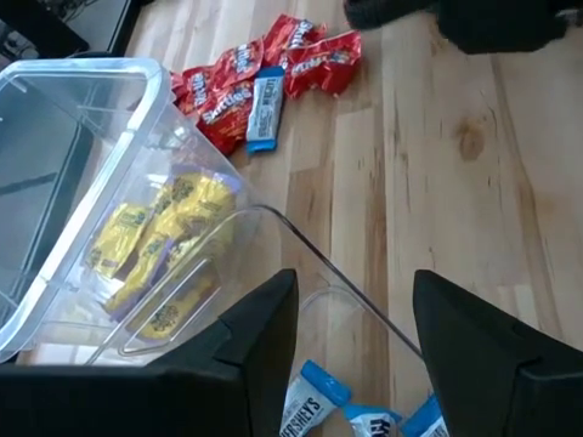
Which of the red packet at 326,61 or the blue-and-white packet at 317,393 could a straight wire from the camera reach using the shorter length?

the blue-and-white packet

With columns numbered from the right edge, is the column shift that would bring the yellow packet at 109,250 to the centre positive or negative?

negative

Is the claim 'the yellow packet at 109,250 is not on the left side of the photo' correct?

no

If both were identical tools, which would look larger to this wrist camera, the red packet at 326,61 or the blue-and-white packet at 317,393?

the blue-and-white packet

